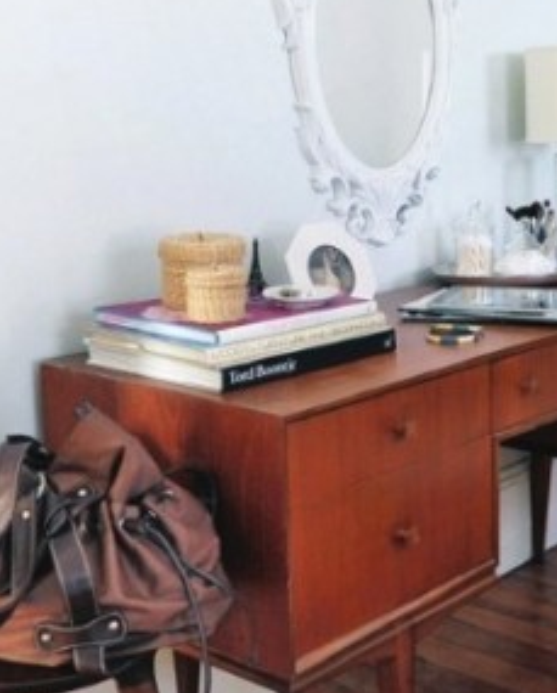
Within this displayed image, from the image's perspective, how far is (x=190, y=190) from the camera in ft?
6.73

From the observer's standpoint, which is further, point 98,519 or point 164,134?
point 164,134

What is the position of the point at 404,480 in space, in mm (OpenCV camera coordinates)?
(170, 178, 1712)

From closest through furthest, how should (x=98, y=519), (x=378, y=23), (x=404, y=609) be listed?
(x=98, y=519) < (x=404, y=609) < (x=378, y=23)

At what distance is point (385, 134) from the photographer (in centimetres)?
237

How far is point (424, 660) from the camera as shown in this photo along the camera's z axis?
240cm

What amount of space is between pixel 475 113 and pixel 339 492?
122 cm

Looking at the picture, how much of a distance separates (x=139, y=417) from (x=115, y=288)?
31 cm

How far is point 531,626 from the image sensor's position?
2529mm

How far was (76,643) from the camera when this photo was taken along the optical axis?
55.9 inches

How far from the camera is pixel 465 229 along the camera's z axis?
2.46 m

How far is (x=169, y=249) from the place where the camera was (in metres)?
1.80

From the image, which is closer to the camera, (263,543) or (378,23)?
(263,543)

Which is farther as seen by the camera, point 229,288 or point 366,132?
point 366,132

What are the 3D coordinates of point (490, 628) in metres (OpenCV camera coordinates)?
(0.42, 0.55, 2.53)

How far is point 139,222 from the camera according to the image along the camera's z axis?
6.51ft

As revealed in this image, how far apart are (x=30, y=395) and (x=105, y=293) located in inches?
7.5

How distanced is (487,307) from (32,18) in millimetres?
834

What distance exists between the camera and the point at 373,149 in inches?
92.6

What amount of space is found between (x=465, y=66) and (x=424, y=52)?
0.15m

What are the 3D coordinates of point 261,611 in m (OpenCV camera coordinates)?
(-0.02, 0.33, 1.61)

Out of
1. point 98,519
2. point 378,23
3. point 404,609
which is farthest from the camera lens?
point 378,23

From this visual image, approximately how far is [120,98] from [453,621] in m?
1.26
